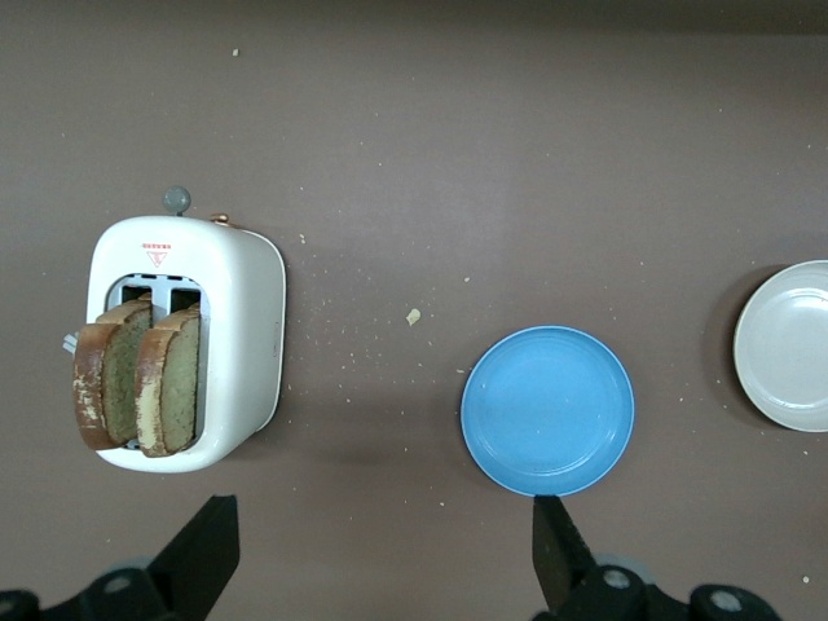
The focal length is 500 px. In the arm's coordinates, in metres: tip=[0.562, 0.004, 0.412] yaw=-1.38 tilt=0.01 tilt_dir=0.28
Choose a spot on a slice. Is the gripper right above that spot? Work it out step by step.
Slice: pixel (108, 342)
Going straight down, the gripper lands at: (410, 340)
Offset right in the image ≈ -0.214 m
Offset up in the image ≈ 0.032 m
Image right, in the arm's axes = (cos(yaw), sin(yaw)) = (cos(-1.38), sin(-1.38)) = (0.190, -0.982)
Image up, in the arm's axes = (-sin(yaw), cos(yaw)) = (0.982, 0.190)
Move = offset right * image right + offset up * image up = -0.214 * (0.190, -0.982) + 0.032 * (0.982, 0.190) = (-0.009, 0.216) m
Target = tip + move = (0.562, 0.004) + (-0.009, 0.216) = (0.553, 0.220) m
Distance to move = sqrt((-0.009)^2 + 0.216^2) = 0.216 m
Lined up (within 0.02 m)? 0.216 >= 0.02, so no
